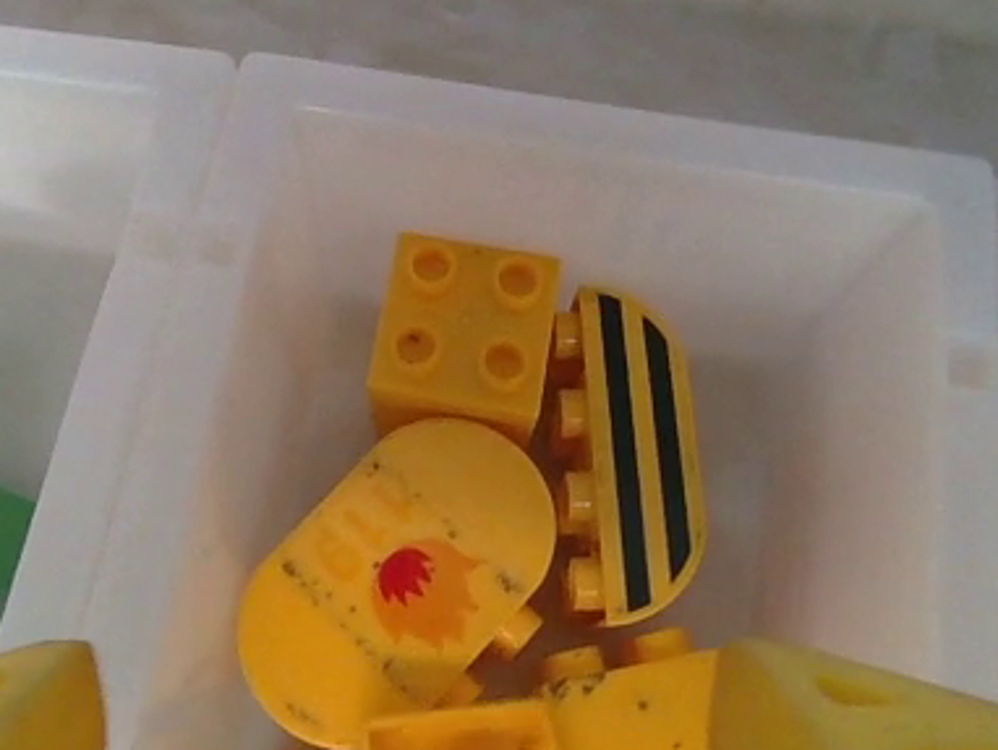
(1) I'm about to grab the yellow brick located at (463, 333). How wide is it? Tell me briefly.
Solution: It measures about 0.031m.
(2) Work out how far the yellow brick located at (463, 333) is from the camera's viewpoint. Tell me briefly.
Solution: About 0.189m.
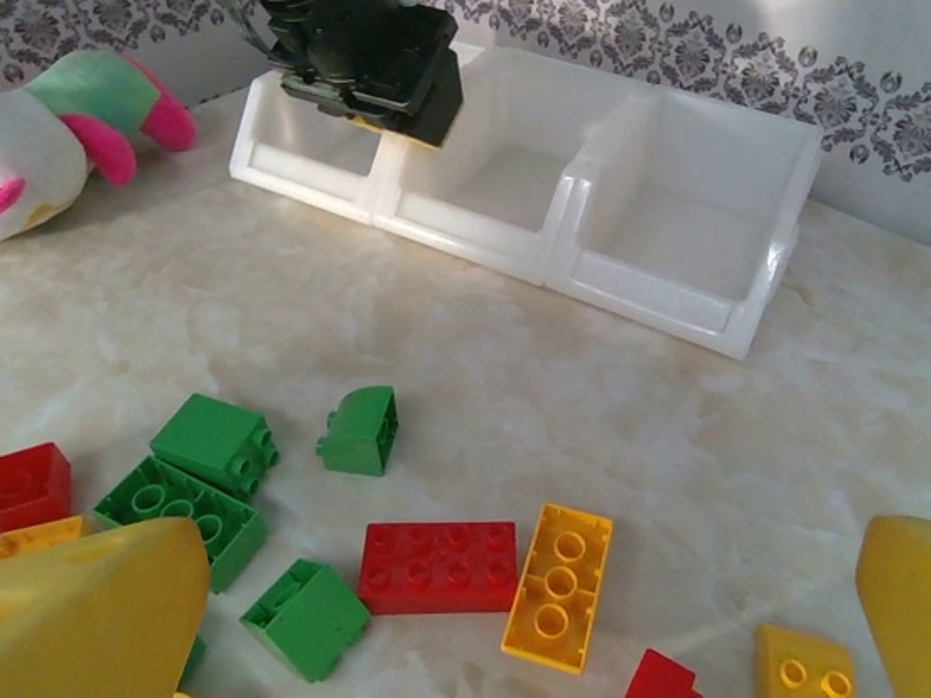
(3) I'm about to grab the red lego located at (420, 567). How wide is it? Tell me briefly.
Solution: It measures about 0.035m.
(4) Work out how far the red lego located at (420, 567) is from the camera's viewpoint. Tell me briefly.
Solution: About 0.269m.
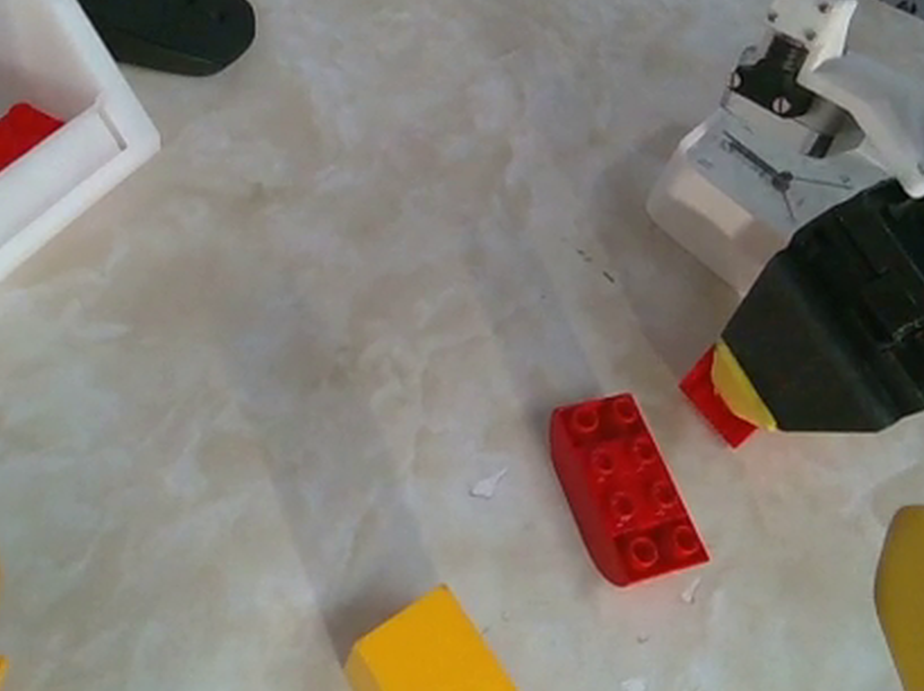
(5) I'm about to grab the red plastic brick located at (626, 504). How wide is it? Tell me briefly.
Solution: It measures about 0.034m.
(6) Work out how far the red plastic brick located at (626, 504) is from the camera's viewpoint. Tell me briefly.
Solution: About 0.295m.
